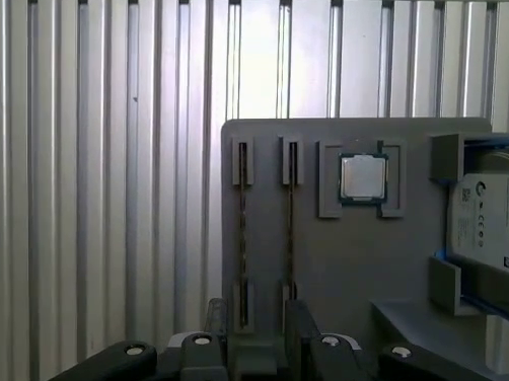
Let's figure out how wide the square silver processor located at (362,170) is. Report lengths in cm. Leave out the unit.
3.3
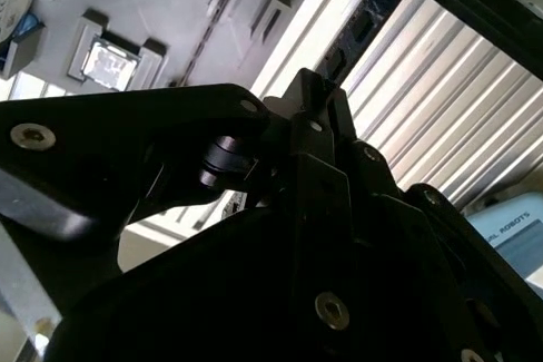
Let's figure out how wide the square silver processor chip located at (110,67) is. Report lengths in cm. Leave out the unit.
3.6
